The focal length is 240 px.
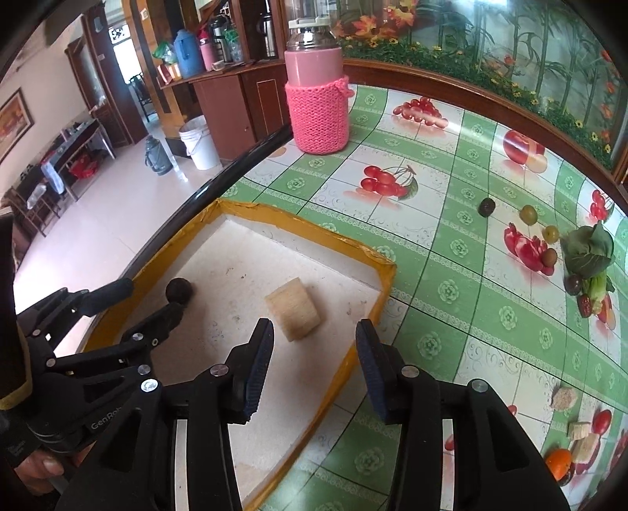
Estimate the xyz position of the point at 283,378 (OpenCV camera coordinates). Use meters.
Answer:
(-0.020, 0.082, 0.156)

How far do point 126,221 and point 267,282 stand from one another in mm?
1889

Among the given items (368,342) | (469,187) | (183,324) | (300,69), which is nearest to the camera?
(368,342)

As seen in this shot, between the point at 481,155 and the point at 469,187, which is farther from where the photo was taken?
the point at 481,155

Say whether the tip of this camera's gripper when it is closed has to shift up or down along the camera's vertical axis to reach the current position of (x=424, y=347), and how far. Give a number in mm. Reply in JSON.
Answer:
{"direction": "down", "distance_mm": 27}

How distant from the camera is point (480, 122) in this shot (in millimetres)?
262

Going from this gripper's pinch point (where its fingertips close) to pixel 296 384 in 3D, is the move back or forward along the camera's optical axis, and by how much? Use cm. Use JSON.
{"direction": "forward", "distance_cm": 2.4}

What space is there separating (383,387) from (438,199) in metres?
0.236

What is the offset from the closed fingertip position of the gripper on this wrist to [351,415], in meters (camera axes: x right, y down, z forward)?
(0.026, 0.067, 0.009)

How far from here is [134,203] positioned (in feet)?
5.041

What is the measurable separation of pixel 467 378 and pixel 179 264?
270 millimetres

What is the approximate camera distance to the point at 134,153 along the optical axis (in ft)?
7.098

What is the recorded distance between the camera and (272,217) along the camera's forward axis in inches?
7.54

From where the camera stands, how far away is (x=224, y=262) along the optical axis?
21.5cm

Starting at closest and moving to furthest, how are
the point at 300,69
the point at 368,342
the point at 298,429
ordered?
1. the point at 368,342
2. the point at 298,429
3. the point at 300,69

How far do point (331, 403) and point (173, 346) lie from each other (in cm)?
14.4

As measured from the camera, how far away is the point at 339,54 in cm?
19.4

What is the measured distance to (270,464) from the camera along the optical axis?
120 millimetres

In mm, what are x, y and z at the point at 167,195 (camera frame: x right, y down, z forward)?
(-1079, -492, 1515)

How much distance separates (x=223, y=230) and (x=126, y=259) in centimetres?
147.7

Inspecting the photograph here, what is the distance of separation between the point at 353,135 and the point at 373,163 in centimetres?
8.3

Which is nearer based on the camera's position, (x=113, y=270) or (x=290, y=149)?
(x=290, y=149)

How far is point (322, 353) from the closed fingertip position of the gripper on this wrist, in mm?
45

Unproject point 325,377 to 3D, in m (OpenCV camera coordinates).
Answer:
(0.009, 0.080, 0.153)

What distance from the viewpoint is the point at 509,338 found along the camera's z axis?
14.9cm

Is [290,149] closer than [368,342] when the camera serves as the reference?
No

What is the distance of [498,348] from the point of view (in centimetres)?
14.7
